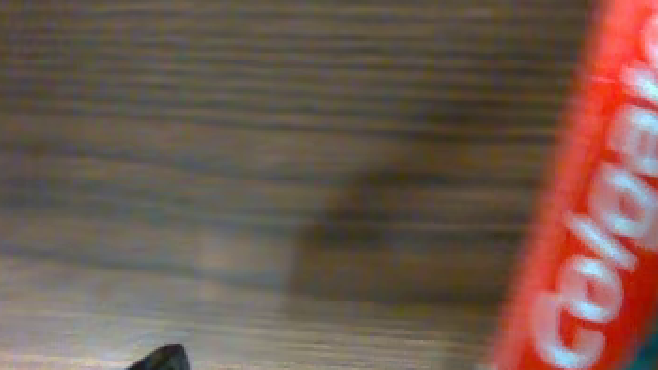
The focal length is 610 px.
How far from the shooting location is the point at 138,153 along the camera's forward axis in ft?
0.377

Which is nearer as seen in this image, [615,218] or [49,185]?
[615,218]

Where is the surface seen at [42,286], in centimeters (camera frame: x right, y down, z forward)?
(-5.4, 1.9, 12.7)

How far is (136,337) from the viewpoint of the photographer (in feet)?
0.404

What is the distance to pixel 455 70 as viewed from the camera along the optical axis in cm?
9.4

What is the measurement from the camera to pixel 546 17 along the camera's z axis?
8.8cm

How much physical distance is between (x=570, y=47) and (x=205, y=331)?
0.081 m

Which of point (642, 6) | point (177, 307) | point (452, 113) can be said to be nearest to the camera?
point (642, 6)

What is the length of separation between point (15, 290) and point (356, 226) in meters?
0.070

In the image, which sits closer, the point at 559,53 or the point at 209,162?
the point at 559,53

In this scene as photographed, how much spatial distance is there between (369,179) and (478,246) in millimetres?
21

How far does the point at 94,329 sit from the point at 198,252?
28mm

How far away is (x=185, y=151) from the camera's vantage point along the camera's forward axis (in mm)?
112

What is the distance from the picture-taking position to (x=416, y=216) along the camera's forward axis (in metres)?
0.101

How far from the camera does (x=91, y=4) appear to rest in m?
0.112

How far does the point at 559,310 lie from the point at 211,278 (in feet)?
0.206

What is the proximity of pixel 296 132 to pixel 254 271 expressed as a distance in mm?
26

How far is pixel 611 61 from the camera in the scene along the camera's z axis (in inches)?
2.89

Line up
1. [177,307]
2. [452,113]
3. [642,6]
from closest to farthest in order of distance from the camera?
[642,6] < [452,113] < [177,307]

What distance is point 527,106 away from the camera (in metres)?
0.092

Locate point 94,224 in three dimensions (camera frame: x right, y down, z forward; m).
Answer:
(-0.042, 0.007, 0.121)

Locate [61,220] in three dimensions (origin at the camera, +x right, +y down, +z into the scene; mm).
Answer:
(-49, 6, 123)

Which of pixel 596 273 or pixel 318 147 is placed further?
pixel 318 147
